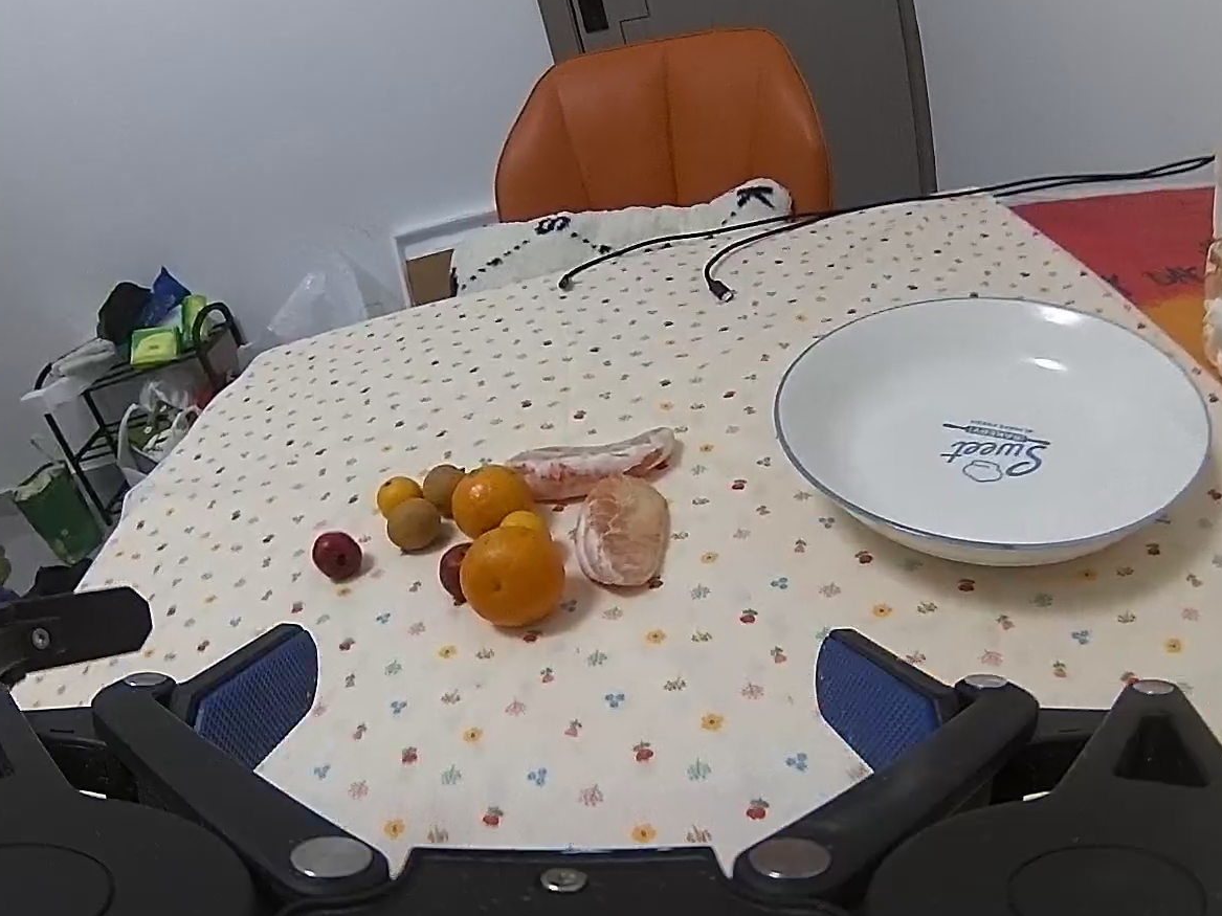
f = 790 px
> From the viewpoint of someone looking out from the camera, is the round white ceramic plate near [997, 431] on their left or right?
right
> Is the pixel column number of the round white ceramic plate near [997, 431] lower than that of the image's centre column?
no
> If the robot clears objects from left to right in the image, which does it pick first, the dark red fruit near [333, 550] or the peeled pomelo segment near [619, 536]?
the dark red fruit
